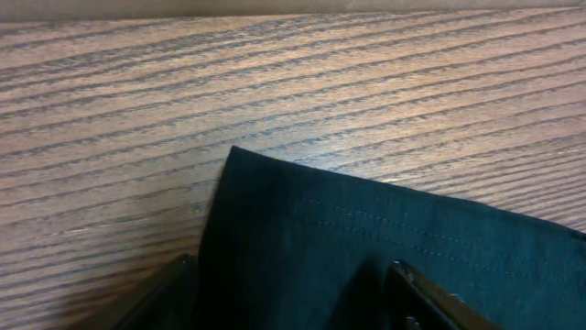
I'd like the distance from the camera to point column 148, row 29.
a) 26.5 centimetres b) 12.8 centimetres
b
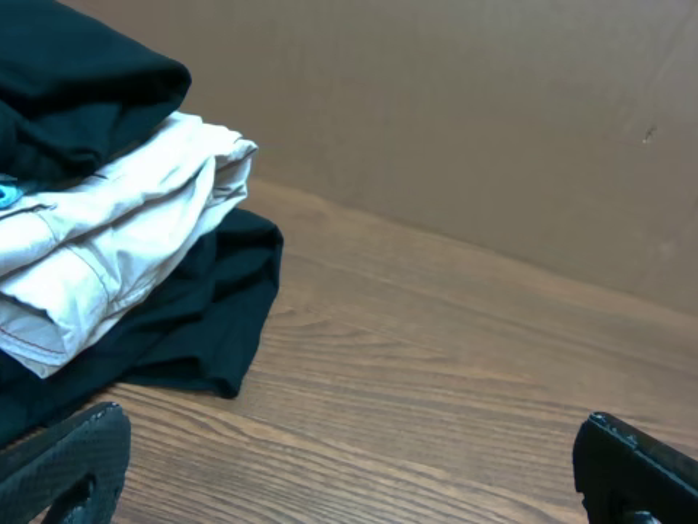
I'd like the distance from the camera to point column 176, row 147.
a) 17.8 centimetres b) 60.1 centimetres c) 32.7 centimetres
c
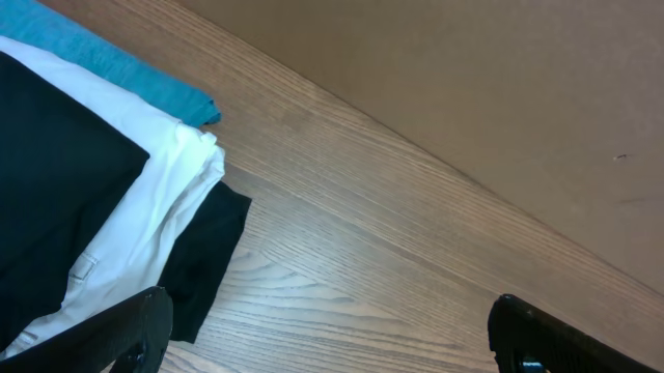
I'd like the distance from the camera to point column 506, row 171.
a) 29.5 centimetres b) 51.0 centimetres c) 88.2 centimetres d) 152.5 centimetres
b
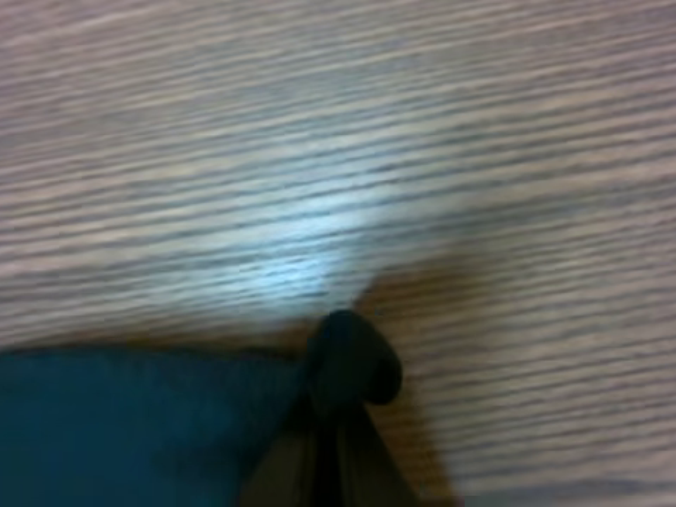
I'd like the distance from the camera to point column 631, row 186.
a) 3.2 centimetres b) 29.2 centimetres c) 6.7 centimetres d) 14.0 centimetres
d
